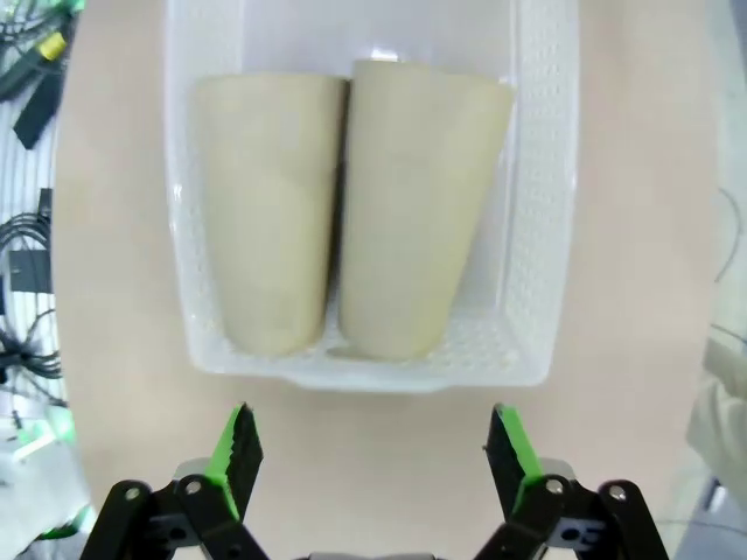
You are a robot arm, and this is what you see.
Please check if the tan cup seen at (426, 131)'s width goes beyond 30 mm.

Yep

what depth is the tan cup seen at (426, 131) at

The depth at the tan cup seen at (426, 131) is 177 mm.

